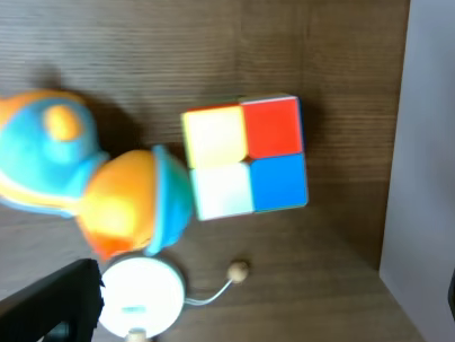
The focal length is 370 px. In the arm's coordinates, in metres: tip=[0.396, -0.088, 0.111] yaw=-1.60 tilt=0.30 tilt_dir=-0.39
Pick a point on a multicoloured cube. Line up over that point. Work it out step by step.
Multicoloured cube: at (243, 134)
Spot straight below the gripper: (258, 193)
Gap right in the picture ≈ -0.007 m
Gap up in the picture ≈ 0.027 m
Picture right, in the arm's axes = (cos(yaw), sin(yaw)) = (cos(-1.60), sin(-1.60)) = (-0.029, -1.000)
Picture up, in the arm's axes = (-sin(yaw), cos(yaw)) = (1.000, -0.029)
Move = gap right · picture right + gap up · picture up = -0.007 · (-0.029, -1.000) + 0.027 · (1.000, -0.029) = (0.027, 0.006) m
Goal = tip + move = (0.396, -0.088) + (0.027, 0.006) = (0.423, -0.082) m
Length of the move = √(0.027² + 0.006²) = 0.028 m
Lined up already (within 0.02 m)? 0.028 ≥ 0.02, so no
